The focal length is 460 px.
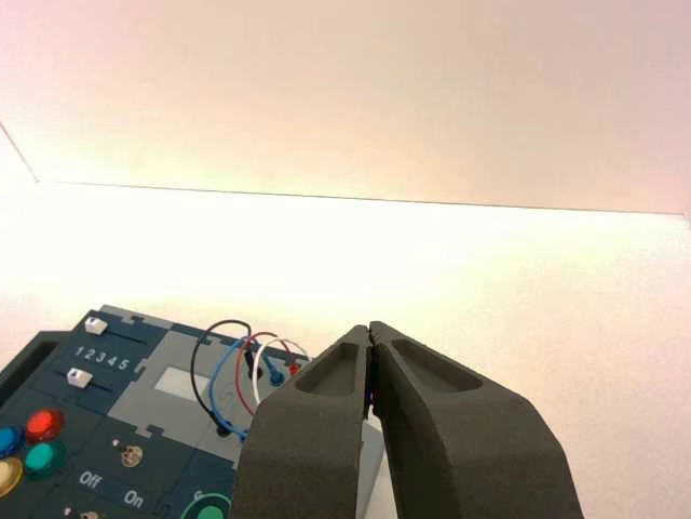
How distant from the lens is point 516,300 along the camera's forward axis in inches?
21.62

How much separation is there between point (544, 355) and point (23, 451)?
0.513 metres

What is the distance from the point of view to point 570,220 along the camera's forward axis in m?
0.638

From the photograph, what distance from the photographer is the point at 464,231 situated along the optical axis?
0.646m

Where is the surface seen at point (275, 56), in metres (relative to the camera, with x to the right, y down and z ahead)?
(-0.091, -0.266, 0.601)

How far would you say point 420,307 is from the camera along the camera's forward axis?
556mm

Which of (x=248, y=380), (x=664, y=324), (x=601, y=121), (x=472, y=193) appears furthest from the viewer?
(x=472, y=193)

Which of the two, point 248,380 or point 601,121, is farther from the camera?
point 601,121

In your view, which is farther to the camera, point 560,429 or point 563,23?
point 563,23

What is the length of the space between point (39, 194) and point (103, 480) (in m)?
0.698

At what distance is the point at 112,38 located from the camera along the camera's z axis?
0.637 m

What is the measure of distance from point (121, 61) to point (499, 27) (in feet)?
1.701

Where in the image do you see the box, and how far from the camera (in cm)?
(104, 434), 39.9 cm

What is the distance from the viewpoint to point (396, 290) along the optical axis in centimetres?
58.2

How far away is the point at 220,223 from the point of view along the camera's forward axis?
0.726 metres

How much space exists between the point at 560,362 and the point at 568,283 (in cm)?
11.7

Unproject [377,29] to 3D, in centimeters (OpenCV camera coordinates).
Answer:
(3.8, -27.5, 54.9)

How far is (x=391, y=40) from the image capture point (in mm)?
554
